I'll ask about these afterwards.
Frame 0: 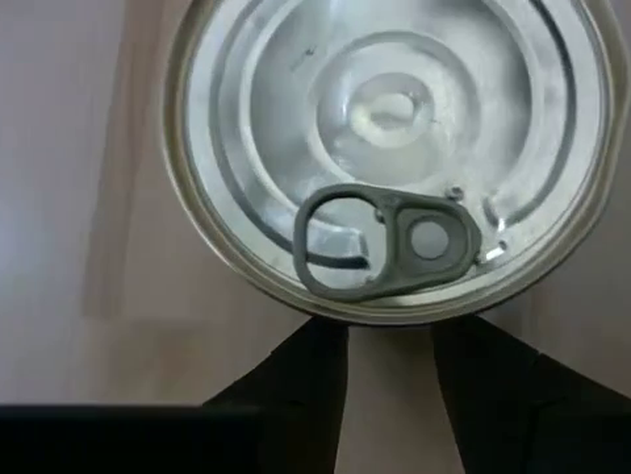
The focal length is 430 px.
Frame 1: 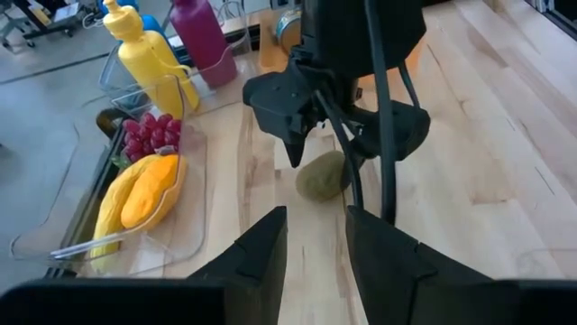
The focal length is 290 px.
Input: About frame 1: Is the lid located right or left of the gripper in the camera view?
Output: Left
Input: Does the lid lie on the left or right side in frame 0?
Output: Right
